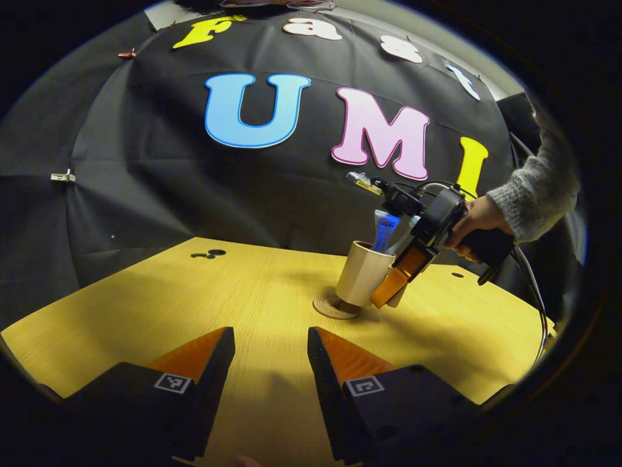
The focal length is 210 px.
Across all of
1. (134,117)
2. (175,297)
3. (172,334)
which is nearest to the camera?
(172,334)

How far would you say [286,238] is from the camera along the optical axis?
0.69m

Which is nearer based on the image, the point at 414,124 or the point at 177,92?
the point at 177,92

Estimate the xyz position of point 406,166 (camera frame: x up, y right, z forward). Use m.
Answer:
(0.254, 0.331, 0.619)

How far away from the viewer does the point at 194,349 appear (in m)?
0.09

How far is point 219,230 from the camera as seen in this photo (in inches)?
25.77

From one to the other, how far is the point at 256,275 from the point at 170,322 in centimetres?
24.8

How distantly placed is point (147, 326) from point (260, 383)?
0.18 m

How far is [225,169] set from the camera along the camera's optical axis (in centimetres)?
57.0

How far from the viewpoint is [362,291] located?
32.2 centimetres

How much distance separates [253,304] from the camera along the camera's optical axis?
1.069 ft

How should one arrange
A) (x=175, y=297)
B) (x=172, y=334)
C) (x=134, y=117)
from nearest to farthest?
(x=172, y=334)
(x=175, y=297)
(x=134, y=117)

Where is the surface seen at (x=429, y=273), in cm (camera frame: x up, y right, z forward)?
(-15.5, 43.2, 65.0)

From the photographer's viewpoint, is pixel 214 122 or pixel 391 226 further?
pixel 214 122

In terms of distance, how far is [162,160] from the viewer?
0.50 meters

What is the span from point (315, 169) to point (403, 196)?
351 mm

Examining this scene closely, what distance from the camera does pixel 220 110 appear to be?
0.47 meters

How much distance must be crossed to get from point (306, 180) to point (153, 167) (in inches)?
19.96

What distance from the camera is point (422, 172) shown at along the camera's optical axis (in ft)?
2.07

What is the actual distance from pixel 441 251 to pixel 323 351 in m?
0.86

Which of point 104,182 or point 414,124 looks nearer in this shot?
point 104,182

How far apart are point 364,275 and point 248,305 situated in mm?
200

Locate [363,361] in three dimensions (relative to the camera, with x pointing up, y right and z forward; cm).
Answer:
(-8.2, 3.4, 9.6)
